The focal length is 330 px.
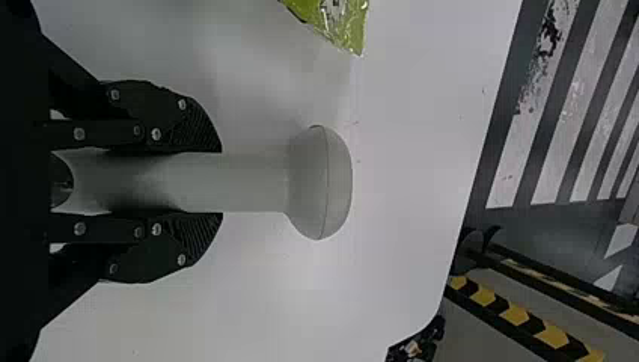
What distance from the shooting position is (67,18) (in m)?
0.15

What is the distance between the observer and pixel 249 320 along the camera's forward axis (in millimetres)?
263

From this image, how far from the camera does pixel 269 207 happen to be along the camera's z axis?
0.20 meters

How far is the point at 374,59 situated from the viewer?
0.26m

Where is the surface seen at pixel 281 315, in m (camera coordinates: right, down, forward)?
(-0.038, 0.118, 0.282)

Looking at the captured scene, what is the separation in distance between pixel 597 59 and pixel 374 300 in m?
3.19

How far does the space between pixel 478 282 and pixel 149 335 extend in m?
2.23

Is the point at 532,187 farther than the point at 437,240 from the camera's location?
Yes

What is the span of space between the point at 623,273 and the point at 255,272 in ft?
29.93

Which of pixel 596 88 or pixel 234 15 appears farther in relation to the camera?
pixel 596 88

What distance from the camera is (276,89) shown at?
22.0cm

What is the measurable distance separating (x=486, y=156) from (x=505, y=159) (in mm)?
265

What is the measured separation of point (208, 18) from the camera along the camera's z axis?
0.602 feet

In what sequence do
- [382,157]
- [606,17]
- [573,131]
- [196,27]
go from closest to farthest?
[196,27]
[382,157]
[606,17]
[573,131]

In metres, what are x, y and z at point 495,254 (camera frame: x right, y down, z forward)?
(1.222, 0.536, 2.336)

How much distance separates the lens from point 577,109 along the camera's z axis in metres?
2.60

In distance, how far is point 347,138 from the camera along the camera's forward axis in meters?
0.27

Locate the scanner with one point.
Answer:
[320,183]
